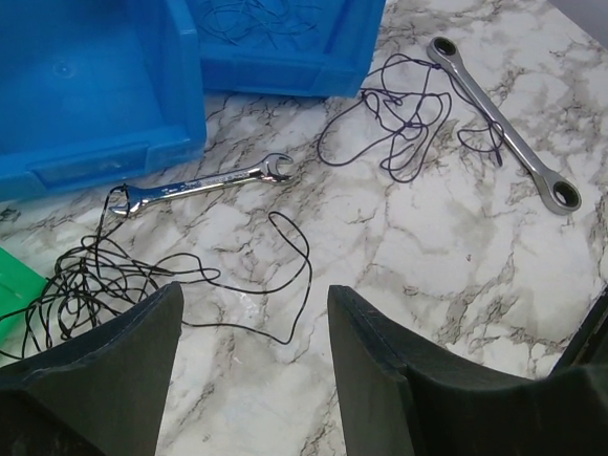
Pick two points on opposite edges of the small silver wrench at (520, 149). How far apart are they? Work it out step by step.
Physical span ≈ 22.7 cm
Endpoints: (431, 42), (572, 211)
Span in pixels = √((572 − 431)² + (211 − 42)²) = 220 px
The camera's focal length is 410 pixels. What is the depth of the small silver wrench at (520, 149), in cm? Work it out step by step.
Depth = focal length × physical span ÷ span in pixels = 410 × 22.7 ÷ 220 = 42.3 cm
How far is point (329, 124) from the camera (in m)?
0.38
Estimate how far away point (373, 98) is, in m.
0.40
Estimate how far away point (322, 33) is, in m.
0.40
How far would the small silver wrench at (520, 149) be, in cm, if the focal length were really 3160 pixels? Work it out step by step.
Depth = focal length × physical span ÷ span in pixels = 3160 × 22.7 ÷ 220 = 326.1 cm
